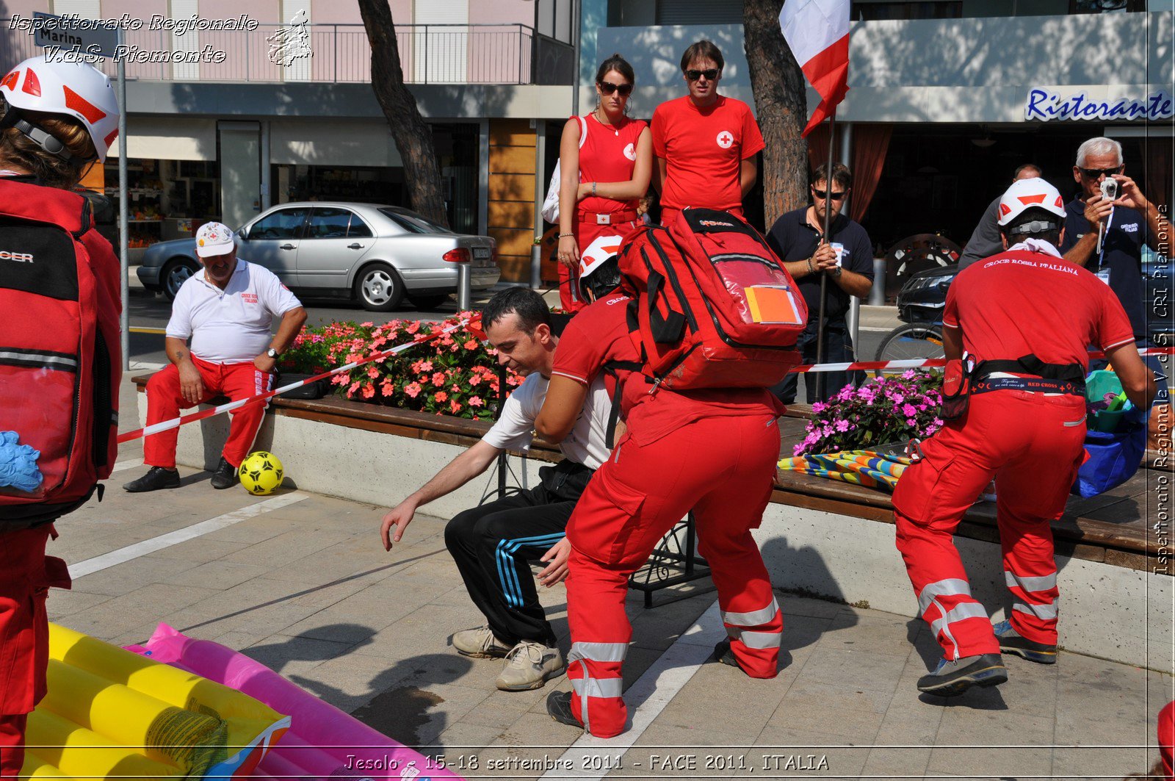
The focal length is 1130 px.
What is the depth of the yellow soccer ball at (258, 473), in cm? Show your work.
Endpoints: (238, 473), (284, 473)
True span ~ 28.5 cm
Span in pixels = 284 - 238 = 46 px
Distance = focal length * true span / span in pixels = 1130 * 28.5 / 46 = 700.1 cm
